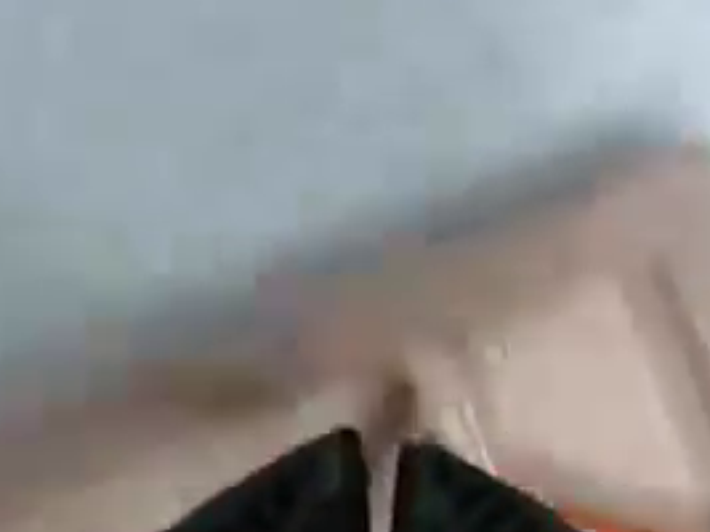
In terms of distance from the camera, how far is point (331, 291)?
5.21 inches

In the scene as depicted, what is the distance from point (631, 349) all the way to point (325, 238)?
0.037 metres

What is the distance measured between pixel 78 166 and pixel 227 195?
16 mm

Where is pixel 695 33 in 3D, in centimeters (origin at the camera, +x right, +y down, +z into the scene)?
(3.8, -2.6, 13.3)

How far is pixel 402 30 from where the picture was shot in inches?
5.20

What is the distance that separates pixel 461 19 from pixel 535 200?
0.021 metres

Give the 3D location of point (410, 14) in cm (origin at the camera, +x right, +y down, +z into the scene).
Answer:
(0.6, -2.7, 13.2)

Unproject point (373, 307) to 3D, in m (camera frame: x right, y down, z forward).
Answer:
(0.002, 0.004, 0.129)

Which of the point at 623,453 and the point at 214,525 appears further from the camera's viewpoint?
the point at 623,453

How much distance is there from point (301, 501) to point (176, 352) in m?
0.027

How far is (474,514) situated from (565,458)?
0.026 m

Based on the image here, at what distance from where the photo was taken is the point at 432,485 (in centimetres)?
11.6

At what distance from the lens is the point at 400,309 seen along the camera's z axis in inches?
5.07

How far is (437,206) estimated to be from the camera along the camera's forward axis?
13.4 cm

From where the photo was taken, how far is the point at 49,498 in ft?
0.441

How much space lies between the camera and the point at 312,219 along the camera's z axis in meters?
0.134

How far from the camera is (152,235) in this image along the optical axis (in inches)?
5.26

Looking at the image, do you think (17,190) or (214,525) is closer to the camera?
(214,525)

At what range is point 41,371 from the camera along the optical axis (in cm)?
13.5

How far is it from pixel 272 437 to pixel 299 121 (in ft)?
0.115

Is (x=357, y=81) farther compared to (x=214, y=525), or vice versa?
(x=357, y=81)
